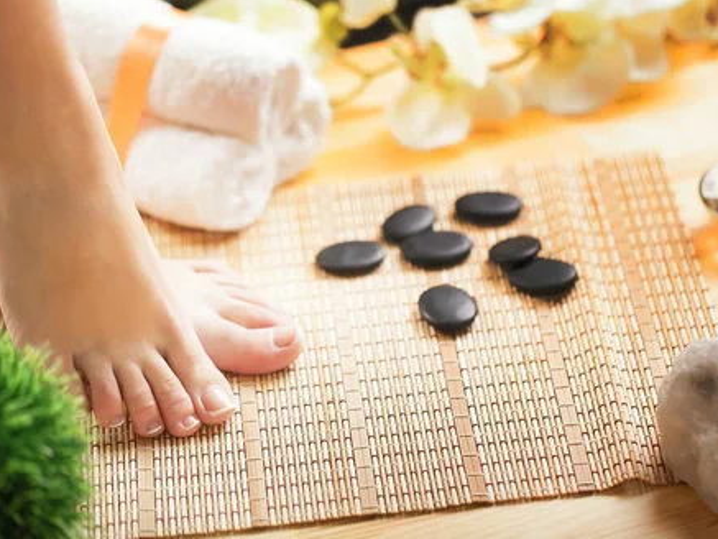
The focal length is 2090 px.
### At what distance from the camera does the white towel at (x=201, y=107) appear?
Options: 205.5 cm | 129.0 cm
129.0 cm

### The white towel at (x=201, y=107) is how far from the woven bamboo mat at (x=421, y=378)?
Options: 23.8 cm | 11.9 cm | 8.4 cm | 16.8 cm
23.8 cm

### Give me the range from the camera to the woven bamboo mat at (x=421, y=378).
Options: 63.5 cm | 117.7 cm
117.7 cm

### Depth to the point at (x=58, y=329), please.
Options: 24.3 cm | 11.3 cm | 112.3 cm | 52.2 cm
112.3 cm

### Distance of the point at (x=7, y=186) from the lens?
Options: 112.2 cm | 52.4 cm
112.2 cm

### Quick one: depth of the point at (x=263, y=418)?
Options: 59.3 cm | 115.4 cm
115.4 cm

